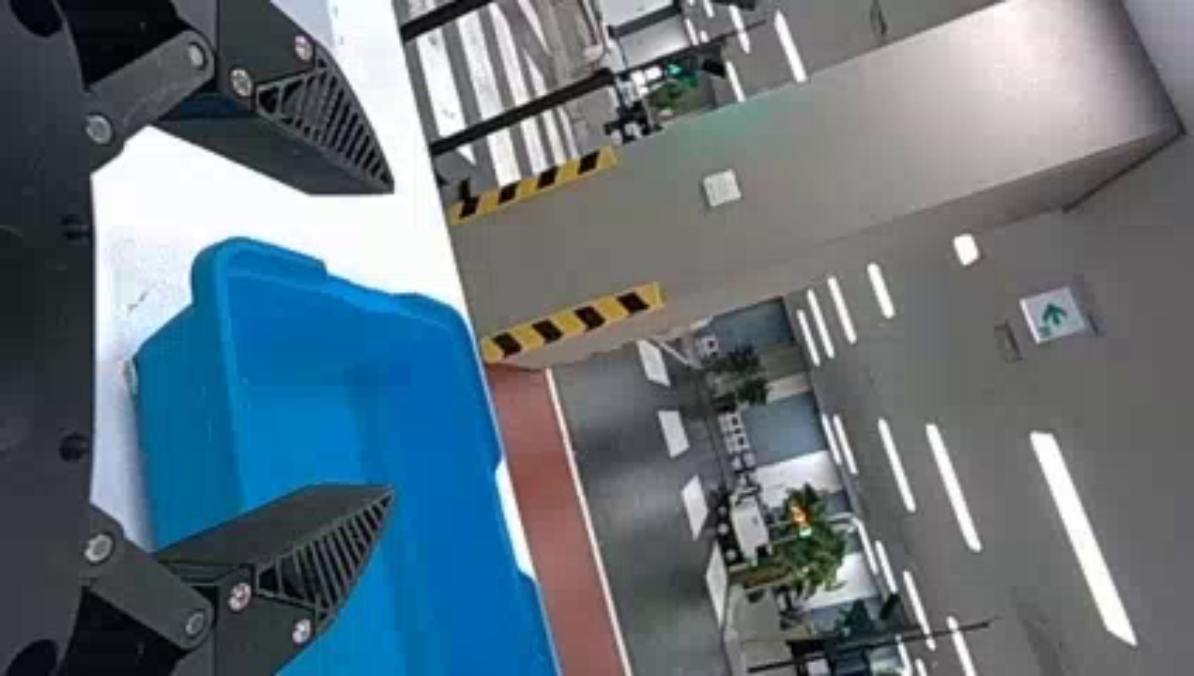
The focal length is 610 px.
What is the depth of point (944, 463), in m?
6.070
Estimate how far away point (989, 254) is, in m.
3.774
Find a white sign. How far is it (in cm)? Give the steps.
Location: (1054, 316)
Opposite edges: (1029, 323), (1080, 307)
Span in pixels = √((1080 − 1029)² + (323 − 307)²) = 53 px
Actual span ≈ 24.2 cm
Distance = focal length × actual span ÷ span in pixels = 610 × 24.2 ÷ 53 = 278.5 cm
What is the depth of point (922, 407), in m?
6.341
